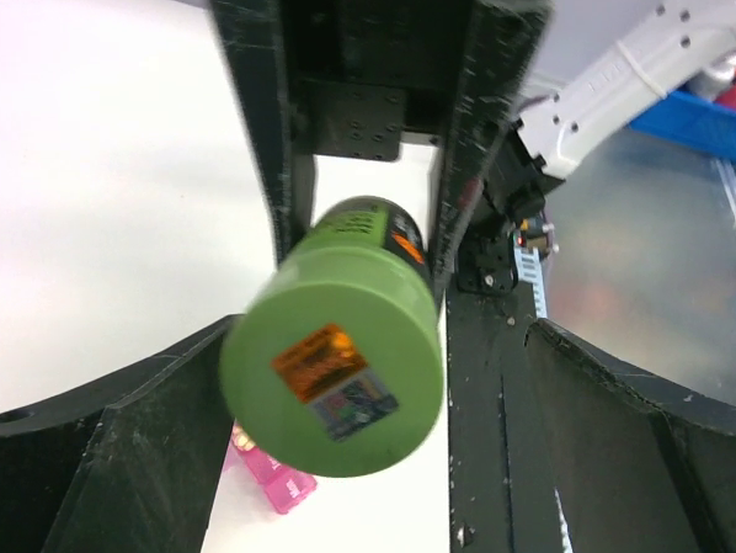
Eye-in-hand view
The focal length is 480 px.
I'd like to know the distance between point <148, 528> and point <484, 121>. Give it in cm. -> About 14.0 cm apart.
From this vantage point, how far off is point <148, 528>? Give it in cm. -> Depth: 9.2 cm.
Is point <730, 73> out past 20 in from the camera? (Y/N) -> Y
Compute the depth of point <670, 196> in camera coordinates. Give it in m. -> The camera is 0.731 m from point <670, 196>.
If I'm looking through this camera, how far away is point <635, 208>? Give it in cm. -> 69.8 cm, roughly.
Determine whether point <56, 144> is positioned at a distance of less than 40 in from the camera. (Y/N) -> Y
